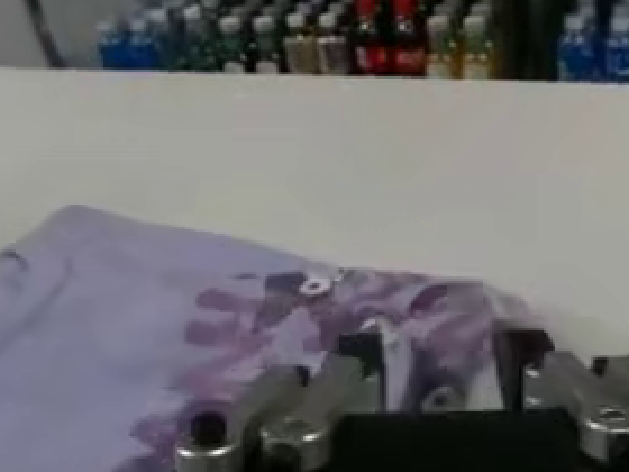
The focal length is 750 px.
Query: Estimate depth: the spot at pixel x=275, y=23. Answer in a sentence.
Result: Measured from the camera, the spot at pixel x=275, y=23 is 1551 mm away.
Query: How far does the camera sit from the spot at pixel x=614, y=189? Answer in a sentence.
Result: The distance between the lens and the spot at pixel x=614, y=189 is 402 mm.
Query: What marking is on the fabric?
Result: It has a blotchy print in purple and mauve, with some white and dark patches.
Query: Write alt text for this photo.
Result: A robot gripper reaches over a crumpled lavender garment on a white surface, with a row of drink bottles behind.
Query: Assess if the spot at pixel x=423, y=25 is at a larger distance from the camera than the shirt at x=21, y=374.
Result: yes
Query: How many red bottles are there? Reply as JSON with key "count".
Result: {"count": 2}
